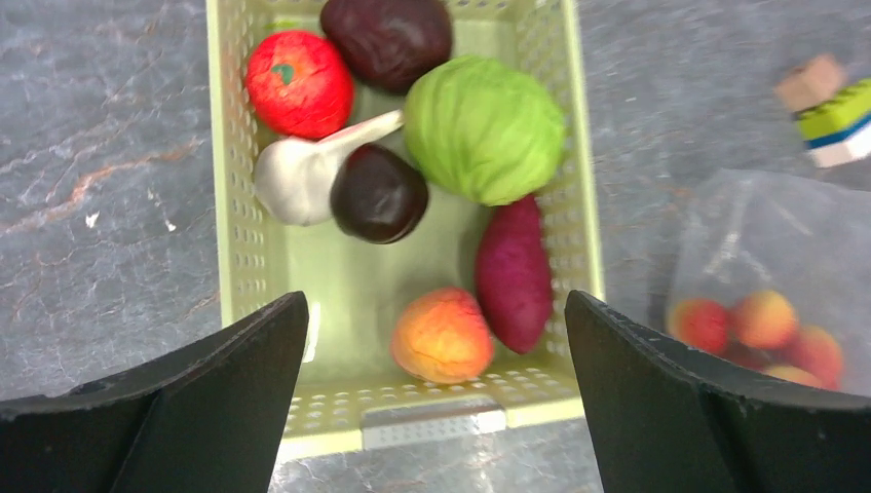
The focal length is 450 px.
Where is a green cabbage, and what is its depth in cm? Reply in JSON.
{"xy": [482, 115], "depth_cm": 23.6}
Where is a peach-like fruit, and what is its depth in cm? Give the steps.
Location: (443, 348)
Edge pixels: (392, 357), (485, 322)
Size in pixels = sqrt((485 - 392)^2 + (357 - 322)^2) = 99 px
True size: about 6.3 cm
Distance = focal length * true size / size in pixels = 450 * 6.3 / 99 = 28.6 cm
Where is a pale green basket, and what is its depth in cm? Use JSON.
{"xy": [357, 277], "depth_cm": 31.4}
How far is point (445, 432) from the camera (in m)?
0.239
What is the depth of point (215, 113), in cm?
22.8
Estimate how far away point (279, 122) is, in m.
0.268
